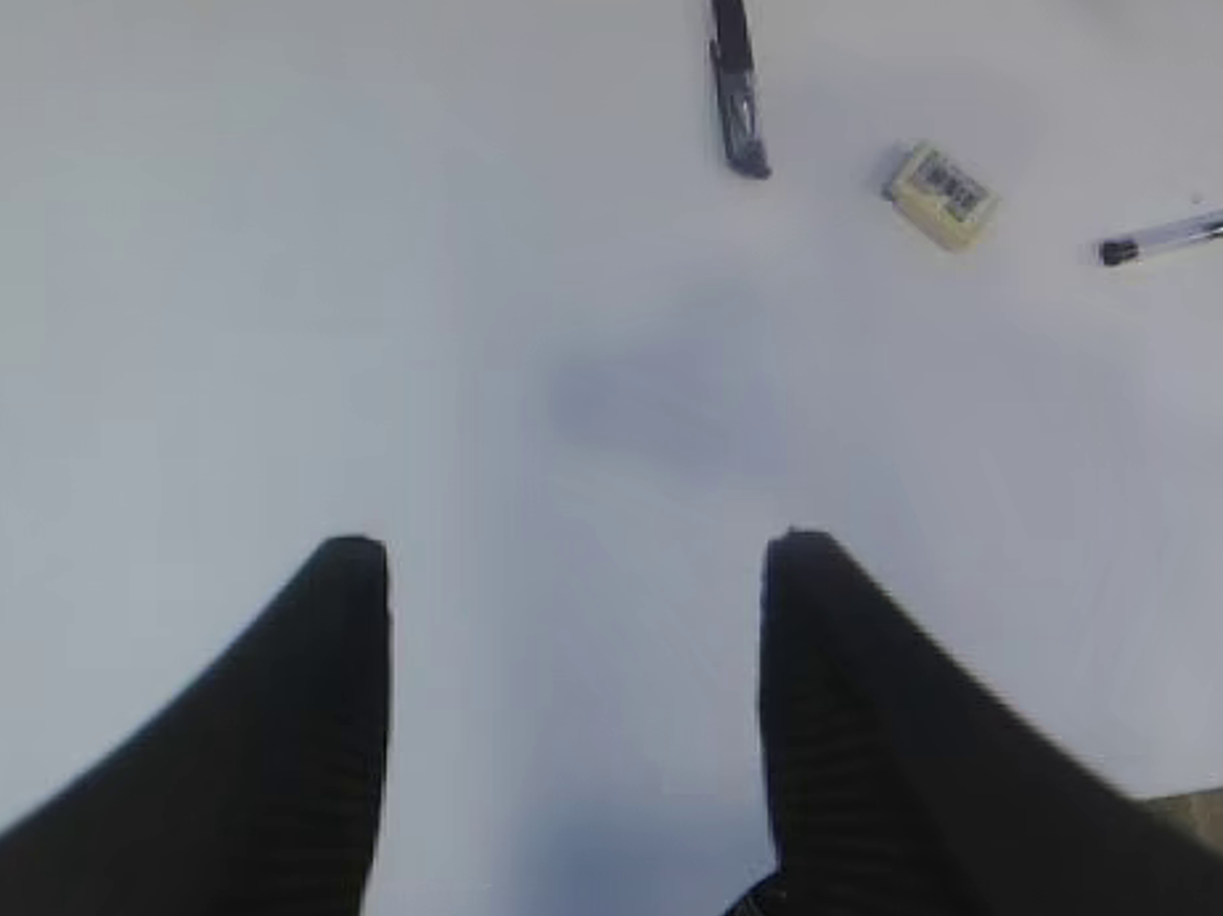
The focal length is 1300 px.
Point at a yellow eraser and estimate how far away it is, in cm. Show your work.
Position in the image: (951, 207)
Endpoints: (903, 167), (981, 231)
Apparent size = √((981 − 903)² + (231 − 167)²) = 101 px
Physical size ≈ 3.2 cm
Distance from the camera = focal length × physical size ÷ apparent size = 1300 × 3.2 ÷ 101 = 41.2 cm
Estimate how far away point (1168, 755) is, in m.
0.392
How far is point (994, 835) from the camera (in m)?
0.073
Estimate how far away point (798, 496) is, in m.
0.397
